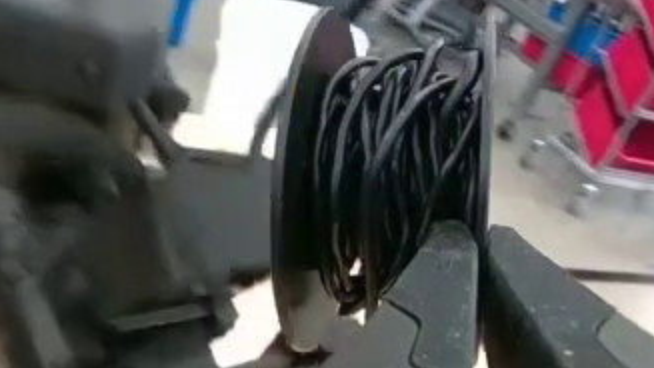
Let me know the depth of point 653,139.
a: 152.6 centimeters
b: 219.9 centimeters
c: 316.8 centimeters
c
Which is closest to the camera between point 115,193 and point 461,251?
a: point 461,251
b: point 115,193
a
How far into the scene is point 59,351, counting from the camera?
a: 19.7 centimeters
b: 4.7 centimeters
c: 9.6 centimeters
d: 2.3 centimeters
a
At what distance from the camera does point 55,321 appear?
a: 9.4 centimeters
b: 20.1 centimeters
b
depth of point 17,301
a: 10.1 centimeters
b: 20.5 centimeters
b
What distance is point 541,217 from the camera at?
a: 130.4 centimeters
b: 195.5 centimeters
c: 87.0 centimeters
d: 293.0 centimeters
d
